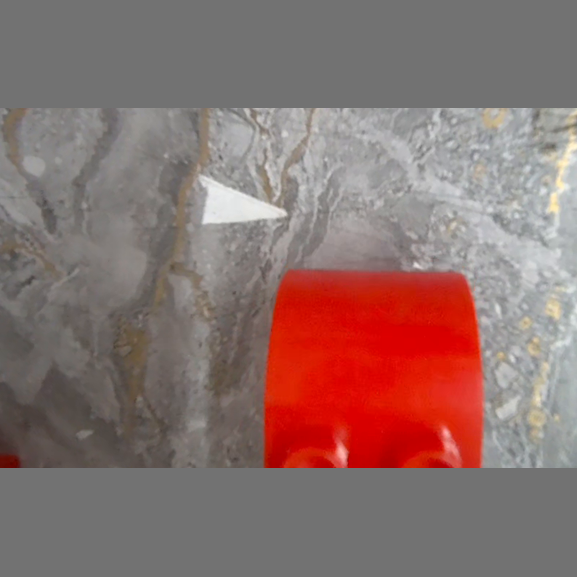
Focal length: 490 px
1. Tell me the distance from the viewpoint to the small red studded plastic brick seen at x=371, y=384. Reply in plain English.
The distance from the camera to the small red studded plastic brick seen at x=371, y=384 is 7.2 cm.
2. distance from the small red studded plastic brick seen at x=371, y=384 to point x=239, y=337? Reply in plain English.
The actual distance between the small red studded plastic brick seen at x=371, y=384 and point x=239, y=337 is close to 4.8 cm.
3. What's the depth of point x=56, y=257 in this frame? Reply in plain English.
Looking through the camera, point x=56, y=257 is about 12.0 cm away.
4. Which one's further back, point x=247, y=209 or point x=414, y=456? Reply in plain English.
When point x=247, y=209 and point x=414, y=456 are compared by camera distance, the farther is point x=247, y=209.
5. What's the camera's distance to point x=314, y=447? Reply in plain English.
Seen from the camera, point x=314, y=447 lies at a depth of 7.0 cm.
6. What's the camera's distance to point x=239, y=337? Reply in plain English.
The z-distance from the camera to point x=239, y=337 is 11.4 cm.
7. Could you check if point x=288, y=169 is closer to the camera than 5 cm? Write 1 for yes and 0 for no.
0
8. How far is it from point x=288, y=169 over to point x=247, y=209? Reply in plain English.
Measured point to point, point x=288, y=169 and point x=247, y=209 are 1.2 cm apart.
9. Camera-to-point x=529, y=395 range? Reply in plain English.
In this image, the depth of point x=529, y=395 is roughly 10.2 cm.
